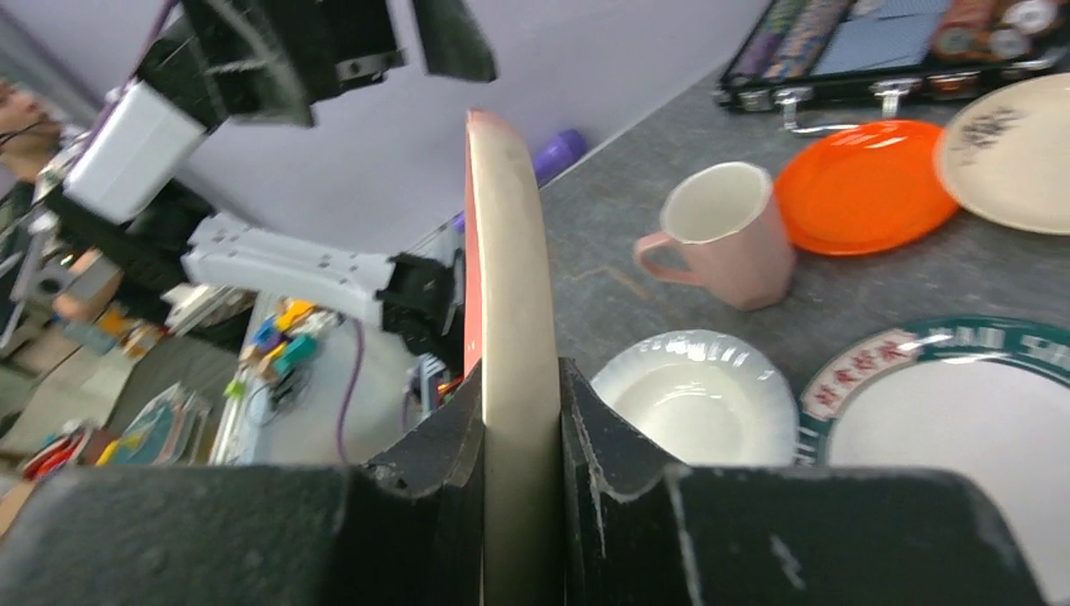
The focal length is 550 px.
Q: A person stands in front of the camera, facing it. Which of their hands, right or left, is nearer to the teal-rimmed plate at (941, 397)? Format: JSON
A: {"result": "left"}
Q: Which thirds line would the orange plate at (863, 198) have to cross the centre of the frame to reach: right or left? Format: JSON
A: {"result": "left"}
